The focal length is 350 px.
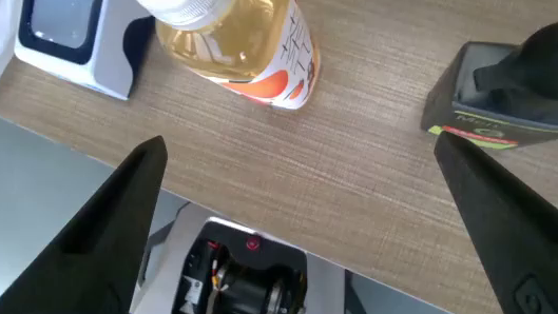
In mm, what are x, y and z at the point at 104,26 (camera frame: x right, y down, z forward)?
(-141, -105, 278)

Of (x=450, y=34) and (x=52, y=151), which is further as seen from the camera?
(x=52, y=151)

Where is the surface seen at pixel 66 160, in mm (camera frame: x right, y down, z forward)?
(-743, 13, 1194)

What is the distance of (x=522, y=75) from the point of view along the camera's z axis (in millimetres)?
135

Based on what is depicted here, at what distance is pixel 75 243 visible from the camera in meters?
0.076

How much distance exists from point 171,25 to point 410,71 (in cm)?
20.1

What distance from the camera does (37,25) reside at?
0.978 ft

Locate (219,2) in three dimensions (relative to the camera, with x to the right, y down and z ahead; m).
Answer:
(-0.023, -0.059, 0.132)

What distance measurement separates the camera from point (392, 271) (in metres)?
0.270

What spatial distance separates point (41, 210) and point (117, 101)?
1.117 m

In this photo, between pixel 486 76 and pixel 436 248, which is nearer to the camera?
pixel 486 76

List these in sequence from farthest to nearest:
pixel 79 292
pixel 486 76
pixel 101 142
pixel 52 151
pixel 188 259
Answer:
pixel 52 151
pixel 188 259
pixel 101 142
pixel 486 76
pixel 79 292

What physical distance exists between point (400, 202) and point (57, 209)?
126.5cm

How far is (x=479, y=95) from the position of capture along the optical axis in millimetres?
172

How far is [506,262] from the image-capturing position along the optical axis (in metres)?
0.088

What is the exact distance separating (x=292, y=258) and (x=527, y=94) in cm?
73.8

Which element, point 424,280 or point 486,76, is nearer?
point 486,76

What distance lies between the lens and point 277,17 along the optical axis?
0.160 meters

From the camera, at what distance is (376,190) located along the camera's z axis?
0.276 m

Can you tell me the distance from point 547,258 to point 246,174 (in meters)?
0.245

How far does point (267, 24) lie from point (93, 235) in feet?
0.383

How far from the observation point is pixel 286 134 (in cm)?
29.7

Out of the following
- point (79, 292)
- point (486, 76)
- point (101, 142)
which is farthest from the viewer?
point (101, 142)
